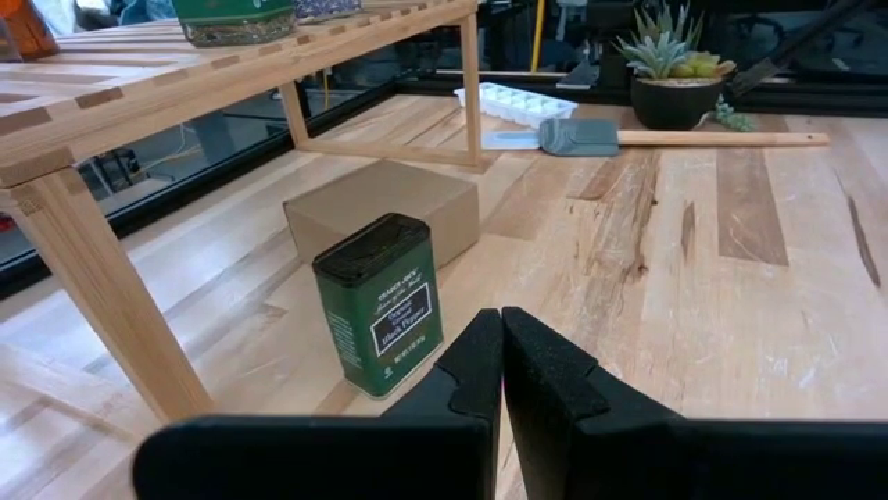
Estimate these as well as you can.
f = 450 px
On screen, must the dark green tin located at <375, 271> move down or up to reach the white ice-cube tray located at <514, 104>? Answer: up
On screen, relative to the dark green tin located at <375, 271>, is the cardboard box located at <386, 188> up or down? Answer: up
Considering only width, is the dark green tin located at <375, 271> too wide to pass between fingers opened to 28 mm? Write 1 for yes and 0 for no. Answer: 1
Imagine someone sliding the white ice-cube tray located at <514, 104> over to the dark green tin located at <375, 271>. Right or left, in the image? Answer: left
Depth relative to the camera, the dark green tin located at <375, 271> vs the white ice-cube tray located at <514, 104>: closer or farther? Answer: closer
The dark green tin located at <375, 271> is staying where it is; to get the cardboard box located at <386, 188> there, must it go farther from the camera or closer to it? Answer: closer
